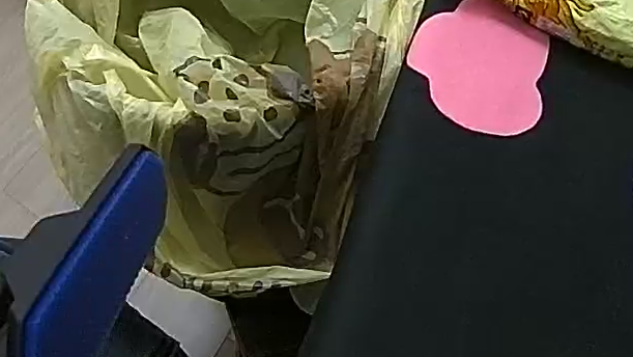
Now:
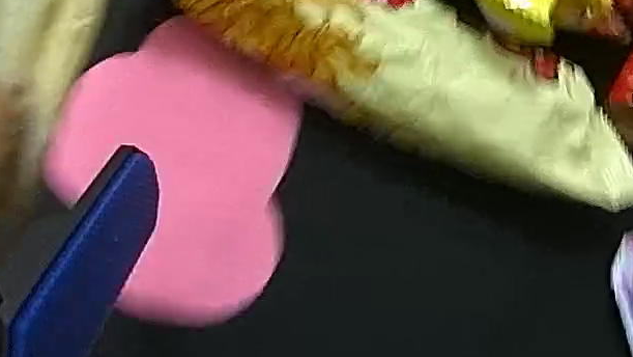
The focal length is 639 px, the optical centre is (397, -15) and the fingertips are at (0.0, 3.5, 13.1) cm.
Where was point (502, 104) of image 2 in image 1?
out of view
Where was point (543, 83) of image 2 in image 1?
out of view
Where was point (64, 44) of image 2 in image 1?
[405, 12]
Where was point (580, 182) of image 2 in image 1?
out of view
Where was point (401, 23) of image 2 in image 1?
out of view
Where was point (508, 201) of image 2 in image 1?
out of view
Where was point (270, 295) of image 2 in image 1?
[537, 130]
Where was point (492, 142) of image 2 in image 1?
out of view
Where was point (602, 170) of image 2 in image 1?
out of view
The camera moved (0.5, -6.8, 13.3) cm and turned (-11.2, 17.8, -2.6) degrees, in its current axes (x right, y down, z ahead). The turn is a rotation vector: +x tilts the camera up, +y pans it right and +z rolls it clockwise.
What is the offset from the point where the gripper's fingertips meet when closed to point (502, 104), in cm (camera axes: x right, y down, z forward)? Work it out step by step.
Match in image 1: out of view, so can't triangulate
Estimated depth ≈ 17.7 cm
Right of the camera = (x - centre x) × depth / focal length = (502 - 397) × 17.7 / 639 = 2.9 cm
Down from the camera = (y - centre y) × depth / focal length = (104 - (-15)) × 17.7 / 639 = 3.3 cm
From the fingertips = (right, down, depth) - fingertips = (2.9, 3.3, 17.7) - (0.0, 3.5, 13.1) = (2.9, -0.2, 4.6) cm
Is that point where the fingertips would close? no
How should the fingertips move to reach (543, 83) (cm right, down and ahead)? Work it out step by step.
Match in image 1: out of view, so can't triangulate
Estimated depth ≈ 18.5 cm
Right of the camera ≈ 4.4 cm
Down from the camera ≈ 2.9 cm
From the fingertips = (right, down, depth) - fingertips = (4.4, 2.9, 18.5) - (0.0, 3.5, 13.1) = (4.4, -0.6, 5.4) cm
Is that point where the fingertips would close? no
